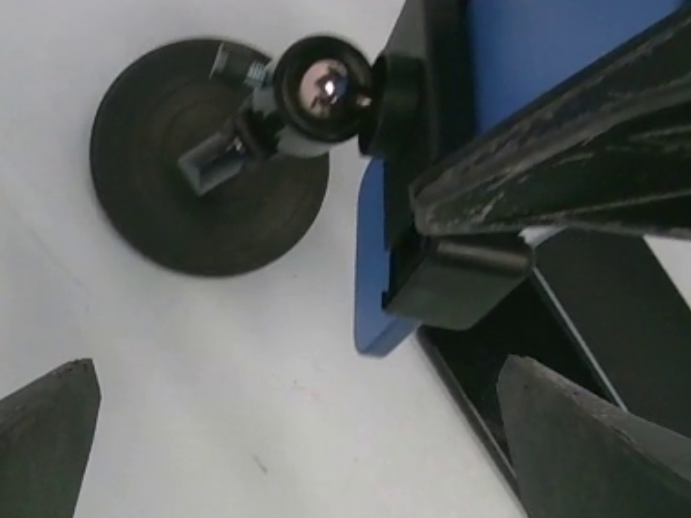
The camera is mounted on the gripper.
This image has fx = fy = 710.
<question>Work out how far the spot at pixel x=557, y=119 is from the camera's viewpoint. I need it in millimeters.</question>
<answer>Approx. 111 mm.</answer>
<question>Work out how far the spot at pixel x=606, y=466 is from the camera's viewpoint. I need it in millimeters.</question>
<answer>Approx. 97 mm.</answer>
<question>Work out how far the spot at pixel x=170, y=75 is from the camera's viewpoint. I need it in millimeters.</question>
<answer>Approx. 359 mm.</answer>
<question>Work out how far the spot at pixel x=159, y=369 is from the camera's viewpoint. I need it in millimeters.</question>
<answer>Approx. 320 mm.</answer>
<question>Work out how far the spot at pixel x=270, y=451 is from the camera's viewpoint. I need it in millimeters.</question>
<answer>Approx. 322 mm.</answer>
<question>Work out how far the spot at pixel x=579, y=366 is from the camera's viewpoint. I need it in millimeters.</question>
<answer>Approx. 366 mm.</answer>
